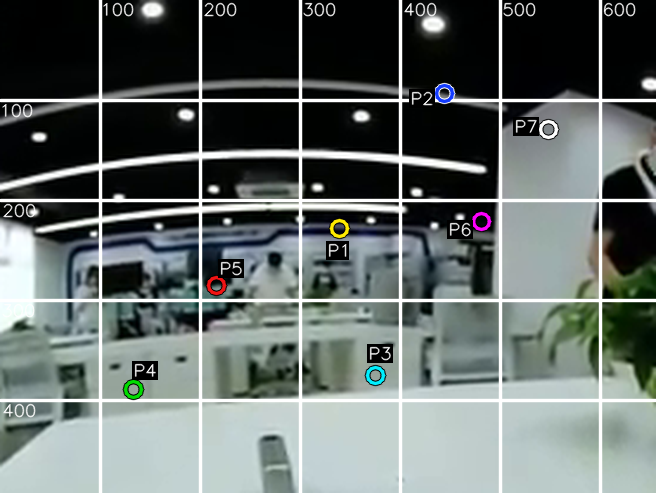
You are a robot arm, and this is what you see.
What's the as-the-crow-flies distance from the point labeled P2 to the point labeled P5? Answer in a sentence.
Between the point labeled P2 and the point labeled P5, the distance is 3.10 metres.
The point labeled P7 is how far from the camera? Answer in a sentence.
The image puts the point labeled P7 at a depth of 3.31 metres.
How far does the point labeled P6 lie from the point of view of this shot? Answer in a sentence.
The point labeled P6 is at a depth of 5.34 metres.
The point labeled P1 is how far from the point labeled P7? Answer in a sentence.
Measured in 3D, the distance from the point labeled P7 to the point labeled P1 is 2.73 metres.
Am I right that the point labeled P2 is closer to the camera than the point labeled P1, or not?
yes
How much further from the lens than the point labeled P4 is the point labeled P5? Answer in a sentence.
Behind the point labeled P4, at a greater camera distance, sits the point labeled P5, by 3.06 metres.
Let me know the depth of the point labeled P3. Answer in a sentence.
The camera is separated from the point labeled P3 by 2.75 metres.
